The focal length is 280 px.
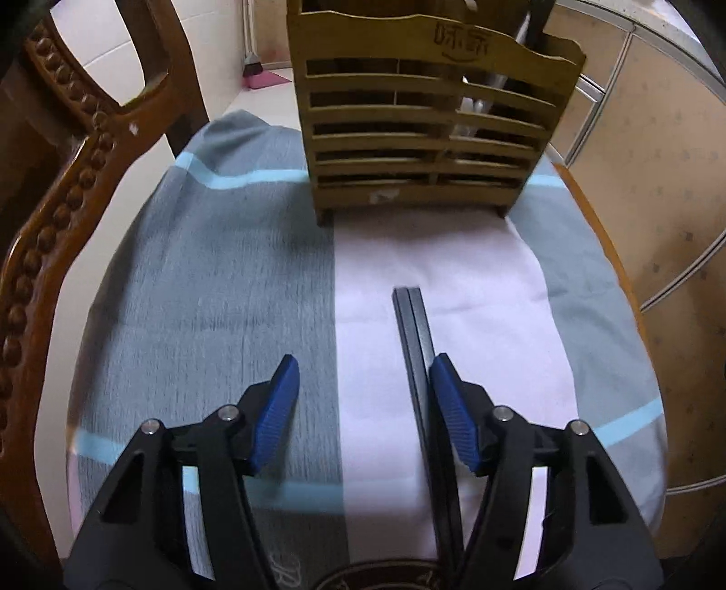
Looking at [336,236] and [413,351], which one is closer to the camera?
[413,351]

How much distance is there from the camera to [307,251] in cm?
16.5

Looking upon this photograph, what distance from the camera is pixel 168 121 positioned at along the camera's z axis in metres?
0.139

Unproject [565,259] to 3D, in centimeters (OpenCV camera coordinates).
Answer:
(14.7, -2.1, 16.4)

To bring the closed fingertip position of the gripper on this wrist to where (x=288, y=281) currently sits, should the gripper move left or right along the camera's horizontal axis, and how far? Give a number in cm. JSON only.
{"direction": "left", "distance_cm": 4.2}

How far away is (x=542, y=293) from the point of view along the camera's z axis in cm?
15.2

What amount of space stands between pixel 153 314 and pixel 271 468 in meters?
0.114

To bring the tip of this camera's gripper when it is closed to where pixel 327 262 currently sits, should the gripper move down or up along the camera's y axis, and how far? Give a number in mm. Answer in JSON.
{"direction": "up", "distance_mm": 50}

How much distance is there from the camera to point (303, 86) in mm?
92

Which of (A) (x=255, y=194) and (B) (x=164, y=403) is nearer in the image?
(B) (x=164, y=403)

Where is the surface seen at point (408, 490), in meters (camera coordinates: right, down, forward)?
(0.020, 0.092, 0.102)

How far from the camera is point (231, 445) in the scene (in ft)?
0.219

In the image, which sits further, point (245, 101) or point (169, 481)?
point (245, 101)

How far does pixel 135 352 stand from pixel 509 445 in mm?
187

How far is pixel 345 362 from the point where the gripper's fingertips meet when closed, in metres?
0.010

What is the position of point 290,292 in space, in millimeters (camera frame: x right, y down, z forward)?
(-41, 2, 152)

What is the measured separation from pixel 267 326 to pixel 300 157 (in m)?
0.149

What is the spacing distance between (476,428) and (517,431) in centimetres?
1.3

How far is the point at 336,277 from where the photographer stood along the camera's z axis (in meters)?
0.157

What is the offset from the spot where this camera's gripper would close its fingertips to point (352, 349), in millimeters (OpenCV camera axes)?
(-5, -4, 7)

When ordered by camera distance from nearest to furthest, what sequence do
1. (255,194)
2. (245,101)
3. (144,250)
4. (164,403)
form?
(164,403)
(144,250)
(255,194)
(245,101)

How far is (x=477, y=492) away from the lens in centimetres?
9.9

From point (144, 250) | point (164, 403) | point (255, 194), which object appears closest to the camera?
point (164, 403)

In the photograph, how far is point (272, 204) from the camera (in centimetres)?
18.2

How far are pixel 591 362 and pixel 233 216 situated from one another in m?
0.258

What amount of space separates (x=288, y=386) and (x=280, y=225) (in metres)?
0.107

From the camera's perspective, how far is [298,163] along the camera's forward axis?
0.681 ft
